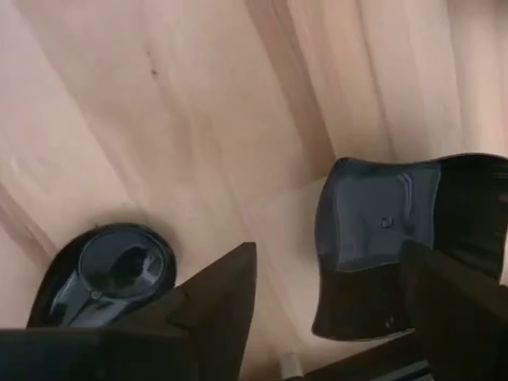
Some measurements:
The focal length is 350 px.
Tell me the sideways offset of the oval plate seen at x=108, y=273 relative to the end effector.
left by 9.7 cm
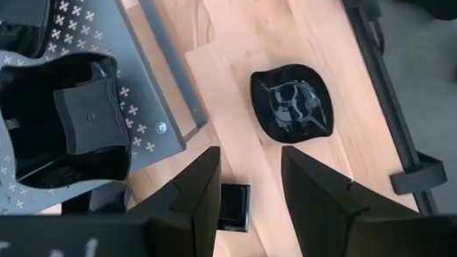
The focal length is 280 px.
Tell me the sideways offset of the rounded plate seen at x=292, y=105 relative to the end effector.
right by 6.5 cm
